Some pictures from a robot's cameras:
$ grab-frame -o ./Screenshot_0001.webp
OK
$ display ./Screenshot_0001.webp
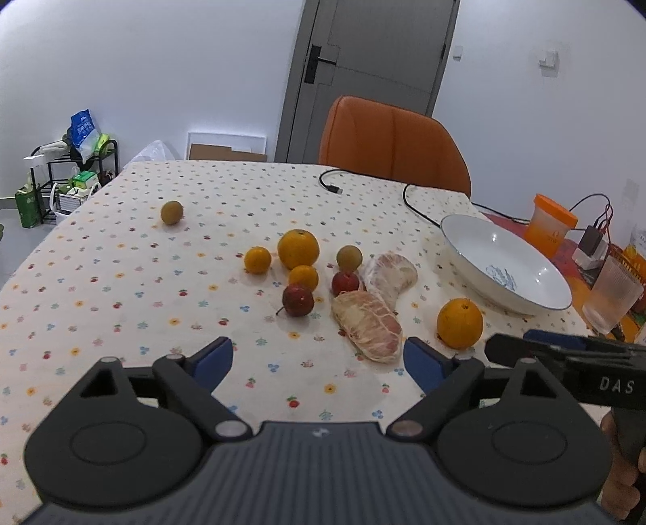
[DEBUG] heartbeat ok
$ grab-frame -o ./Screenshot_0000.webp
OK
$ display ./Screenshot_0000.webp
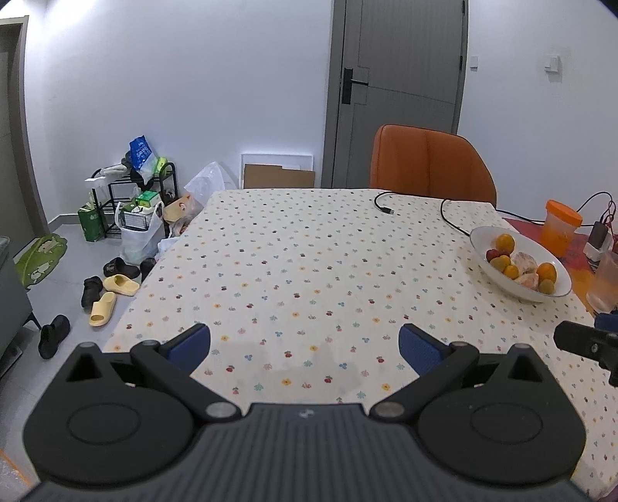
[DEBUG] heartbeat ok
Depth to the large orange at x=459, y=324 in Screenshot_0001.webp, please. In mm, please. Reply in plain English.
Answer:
Roughly 221 mm from the viewpoint.
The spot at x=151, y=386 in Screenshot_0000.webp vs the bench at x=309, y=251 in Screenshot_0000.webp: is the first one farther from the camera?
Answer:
No
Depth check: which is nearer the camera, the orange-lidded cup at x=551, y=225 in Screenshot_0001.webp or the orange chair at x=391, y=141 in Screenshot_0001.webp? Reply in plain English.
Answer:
The orange-lidded cup, I think.
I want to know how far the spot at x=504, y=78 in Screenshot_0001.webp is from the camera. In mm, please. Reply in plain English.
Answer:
979 mm from the camera.
